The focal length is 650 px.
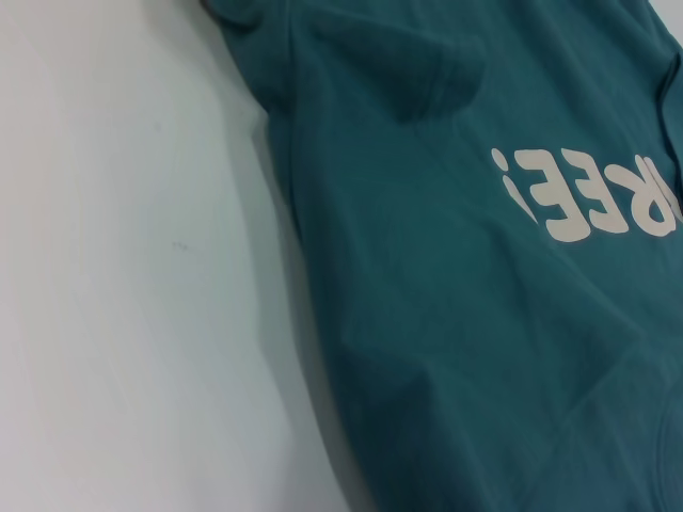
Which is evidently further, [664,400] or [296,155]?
[664,400]

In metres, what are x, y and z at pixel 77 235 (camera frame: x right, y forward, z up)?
(-0.077, 0.196, 0.008)

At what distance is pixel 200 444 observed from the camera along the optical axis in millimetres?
187

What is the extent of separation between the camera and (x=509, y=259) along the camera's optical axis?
0.276 m

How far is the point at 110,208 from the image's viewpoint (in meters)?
0.206

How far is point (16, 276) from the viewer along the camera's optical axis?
0.596 feet

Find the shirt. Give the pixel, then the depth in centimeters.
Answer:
[448,321], 24.6 centimeters

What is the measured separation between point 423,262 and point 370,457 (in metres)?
0.080

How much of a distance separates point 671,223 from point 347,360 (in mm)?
263

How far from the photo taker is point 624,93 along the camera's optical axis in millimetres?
439

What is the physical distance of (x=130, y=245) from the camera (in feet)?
0.669

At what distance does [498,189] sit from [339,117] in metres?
0.090

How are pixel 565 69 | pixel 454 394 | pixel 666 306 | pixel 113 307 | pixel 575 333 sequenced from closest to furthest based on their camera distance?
pixel 113 307 → pixel 454 394 → pixel 575 333 → pixel 666 306 → pixel 565 69

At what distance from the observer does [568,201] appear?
343mm

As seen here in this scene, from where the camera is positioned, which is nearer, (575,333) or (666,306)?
(575,333)

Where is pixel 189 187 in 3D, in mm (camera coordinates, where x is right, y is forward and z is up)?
(-50, 226, 25)

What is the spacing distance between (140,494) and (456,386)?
0.111m

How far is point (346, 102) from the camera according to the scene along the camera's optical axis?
0.274 metres
